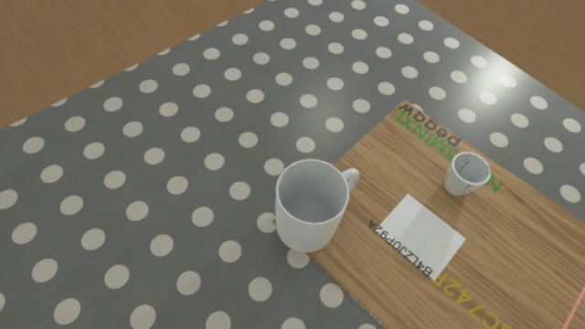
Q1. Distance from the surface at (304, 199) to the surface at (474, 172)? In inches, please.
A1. 9.3

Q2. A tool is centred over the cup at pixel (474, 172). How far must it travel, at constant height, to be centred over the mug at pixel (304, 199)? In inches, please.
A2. 8.8

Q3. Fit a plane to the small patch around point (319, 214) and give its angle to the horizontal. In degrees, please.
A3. 0

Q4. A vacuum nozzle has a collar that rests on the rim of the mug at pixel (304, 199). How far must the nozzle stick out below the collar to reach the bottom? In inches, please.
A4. 3.6

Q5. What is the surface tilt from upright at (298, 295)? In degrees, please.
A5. 90

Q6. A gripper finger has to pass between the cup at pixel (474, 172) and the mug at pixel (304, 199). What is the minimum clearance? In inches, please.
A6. 5.1

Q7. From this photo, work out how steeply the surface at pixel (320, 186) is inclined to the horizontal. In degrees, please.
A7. 89

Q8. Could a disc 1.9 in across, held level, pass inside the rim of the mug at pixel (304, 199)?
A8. Yes

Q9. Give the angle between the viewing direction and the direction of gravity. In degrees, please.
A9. 31

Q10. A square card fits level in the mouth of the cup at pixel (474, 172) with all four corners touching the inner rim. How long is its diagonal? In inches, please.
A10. 1.8

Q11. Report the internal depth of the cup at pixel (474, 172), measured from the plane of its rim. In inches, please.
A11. 1.6

